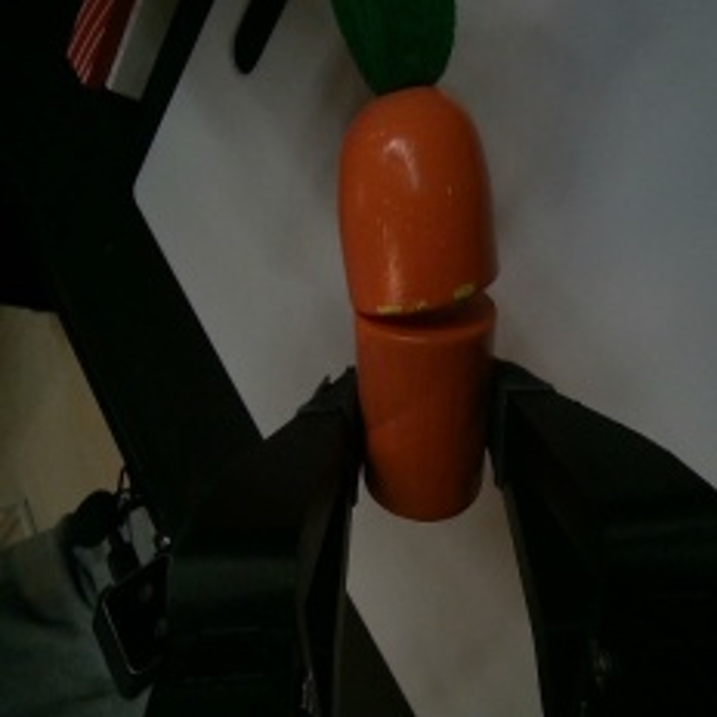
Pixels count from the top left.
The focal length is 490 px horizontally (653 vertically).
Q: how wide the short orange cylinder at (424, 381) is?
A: Approximately 2.8 centimetres.
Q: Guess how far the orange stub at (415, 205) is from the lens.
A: 9.2 centimetres, roughly.
